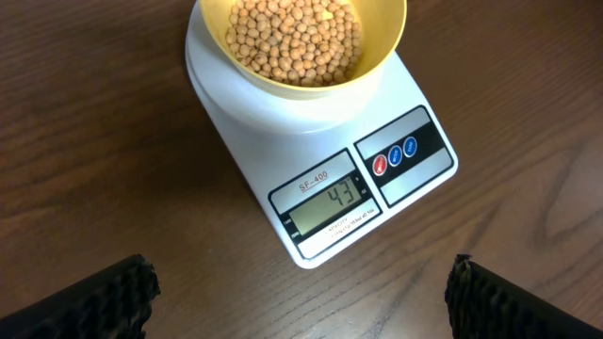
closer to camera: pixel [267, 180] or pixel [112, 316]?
Pixel [112, 316]

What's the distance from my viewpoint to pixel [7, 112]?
22 cm

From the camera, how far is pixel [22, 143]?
22 cm

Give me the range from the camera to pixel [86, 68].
23 cm

